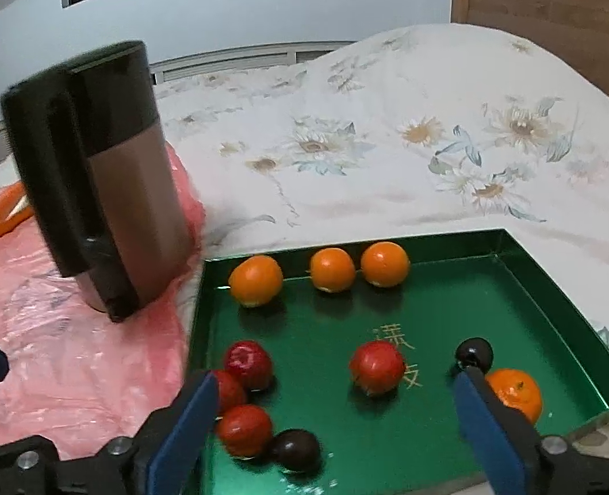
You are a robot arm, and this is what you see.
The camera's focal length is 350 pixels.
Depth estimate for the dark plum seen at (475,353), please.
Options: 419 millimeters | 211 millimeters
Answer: 211 millimeters
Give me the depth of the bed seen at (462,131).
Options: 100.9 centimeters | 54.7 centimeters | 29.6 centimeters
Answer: 54.7 centimeters
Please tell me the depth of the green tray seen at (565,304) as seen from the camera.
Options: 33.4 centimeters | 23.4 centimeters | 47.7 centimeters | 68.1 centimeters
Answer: 23.4 centimeters
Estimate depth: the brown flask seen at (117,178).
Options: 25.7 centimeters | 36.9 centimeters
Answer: 25.7 centimeters
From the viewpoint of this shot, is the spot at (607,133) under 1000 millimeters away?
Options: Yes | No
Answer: Yes
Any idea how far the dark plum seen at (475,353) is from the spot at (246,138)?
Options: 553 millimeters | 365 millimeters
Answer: 553 millimeters
